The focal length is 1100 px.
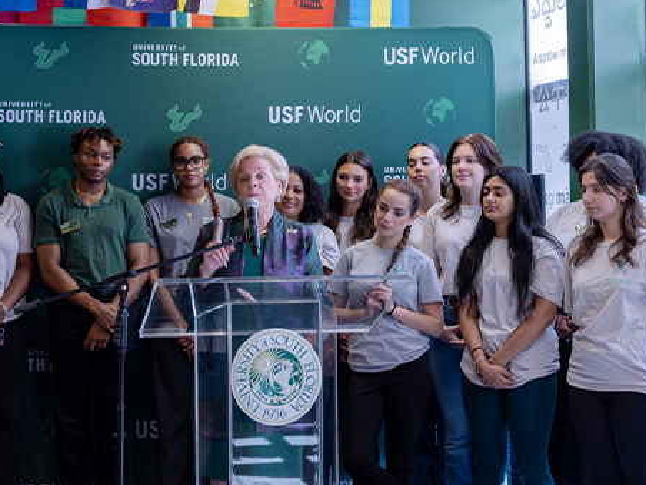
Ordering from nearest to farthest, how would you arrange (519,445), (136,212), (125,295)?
(125,295), (519,445), (136,212)

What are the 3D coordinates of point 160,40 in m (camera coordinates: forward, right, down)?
(5.55, -0.83, -1.03)

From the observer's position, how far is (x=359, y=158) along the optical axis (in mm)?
5313

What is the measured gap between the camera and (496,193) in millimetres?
4268

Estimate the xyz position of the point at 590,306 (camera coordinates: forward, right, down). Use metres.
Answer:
(4.00, 0.96, 0.23)

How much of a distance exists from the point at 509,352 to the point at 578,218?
1.09 metres

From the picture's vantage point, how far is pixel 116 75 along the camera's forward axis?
5.48 meters

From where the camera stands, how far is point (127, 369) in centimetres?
533

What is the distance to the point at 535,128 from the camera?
33.2ft

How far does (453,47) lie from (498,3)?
450 centimetres

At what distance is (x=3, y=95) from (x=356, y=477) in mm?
2578

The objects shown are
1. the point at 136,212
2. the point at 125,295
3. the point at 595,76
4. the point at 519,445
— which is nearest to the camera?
the point at 125,295

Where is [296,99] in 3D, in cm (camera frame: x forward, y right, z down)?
(569, -14, -74)

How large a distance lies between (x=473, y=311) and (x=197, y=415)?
1.39m

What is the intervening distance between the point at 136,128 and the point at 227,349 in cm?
245

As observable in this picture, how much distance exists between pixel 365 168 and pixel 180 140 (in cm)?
90

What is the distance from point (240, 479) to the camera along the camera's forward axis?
3.38 m

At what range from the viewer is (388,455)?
454cm

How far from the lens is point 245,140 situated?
5628 millimetres

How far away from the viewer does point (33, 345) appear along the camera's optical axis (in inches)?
209

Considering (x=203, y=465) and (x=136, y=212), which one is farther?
(x=136, y=212)

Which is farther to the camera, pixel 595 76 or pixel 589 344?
pixel 595 76

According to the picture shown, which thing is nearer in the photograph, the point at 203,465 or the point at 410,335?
the point at 203,465
